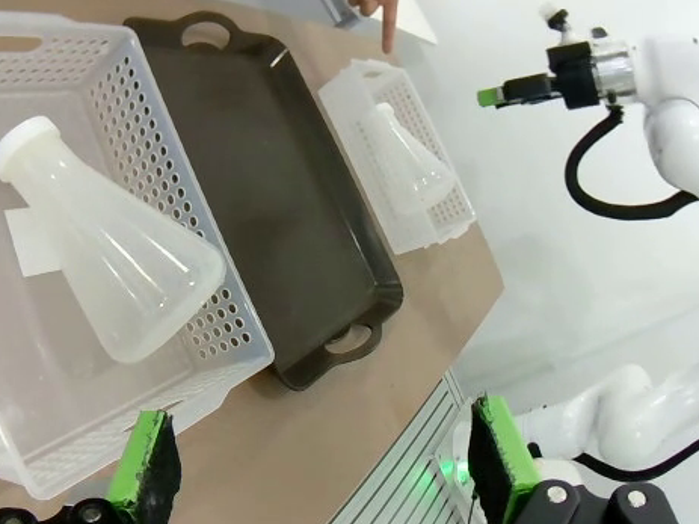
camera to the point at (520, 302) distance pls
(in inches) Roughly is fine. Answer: around 66 inches
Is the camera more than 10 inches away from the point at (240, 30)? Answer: yes
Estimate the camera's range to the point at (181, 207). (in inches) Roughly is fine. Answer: around 16 inches
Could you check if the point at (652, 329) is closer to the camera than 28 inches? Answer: no
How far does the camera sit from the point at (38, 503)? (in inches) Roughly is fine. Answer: around 11 inches
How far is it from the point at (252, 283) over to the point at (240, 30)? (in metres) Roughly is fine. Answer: around 0.32 metres
